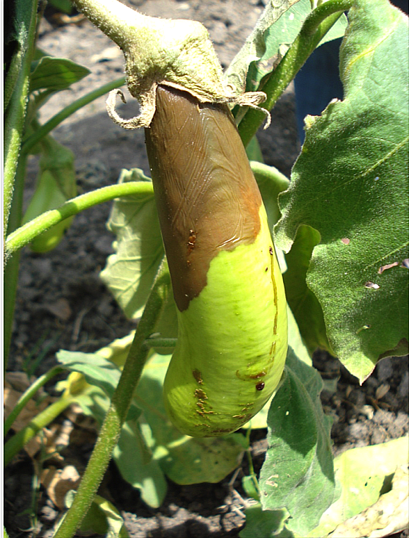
how far away is the green branch at (73, 209) from the camera in this shot
(Unit: centimeters) Number only. 34.1
Is the green leaf at (133, 249) nearer the camera than the large green leaf at (298, 450), or is it the reverse? large green leaf
Give me the direct distance from the green branch at (73, 209) to the green leaf at (133, 249). (Unit: centimeters) Number only. 10.7
